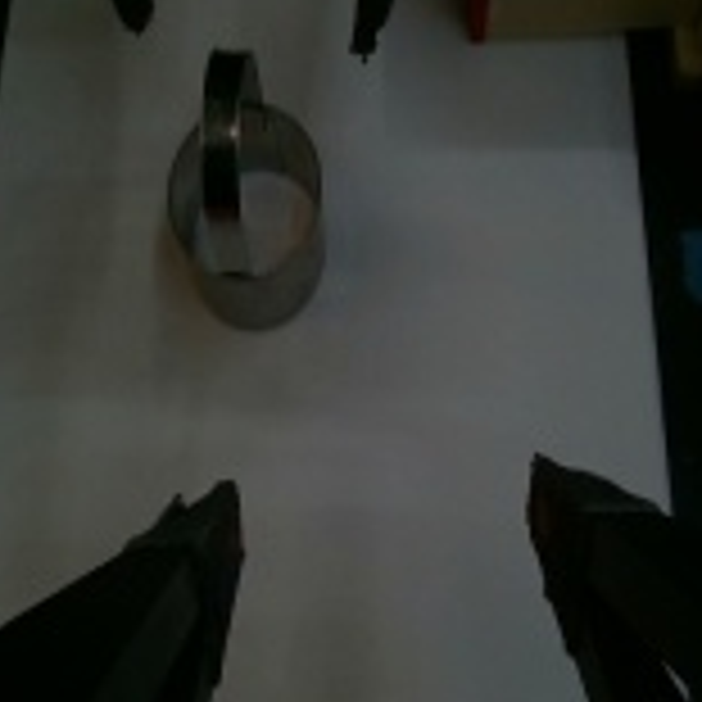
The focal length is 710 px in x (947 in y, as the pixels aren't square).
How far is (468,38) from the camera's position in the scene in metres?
0.31

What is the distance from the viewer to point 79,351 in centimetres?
27.2

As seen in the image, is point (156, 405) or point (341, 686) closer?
point (341, 686)

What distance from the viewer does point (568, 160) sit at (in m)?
0.29

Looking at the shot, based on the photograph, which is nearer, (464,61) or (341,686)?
(341,686)

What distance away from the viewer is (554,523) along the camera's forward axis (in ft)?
0.43

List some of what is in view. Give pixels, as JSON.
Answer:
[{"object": "cookie cutter", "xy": [255, 197]}]

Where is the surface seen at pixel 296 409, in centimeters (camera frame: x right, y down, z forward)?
(-2.0, 1.6, 26.1)

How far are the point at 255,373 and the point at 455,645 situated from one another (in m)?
0.10

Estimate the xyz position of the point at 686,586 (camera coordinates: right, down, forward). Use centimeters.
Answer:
(4.3, 2.3, 9.0)

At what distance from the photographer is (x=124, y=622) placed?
0.295 ft

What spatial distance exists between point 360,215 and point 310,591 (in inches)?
4.41

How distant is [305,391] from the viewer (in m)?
0.26

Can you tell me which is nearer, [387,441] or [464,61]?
[387,441]

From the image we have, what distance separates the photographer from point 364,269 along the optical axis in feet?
0.91

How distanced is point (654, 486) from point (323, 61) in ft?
0.60

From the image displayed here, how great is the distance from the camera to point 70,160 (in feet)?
0.97
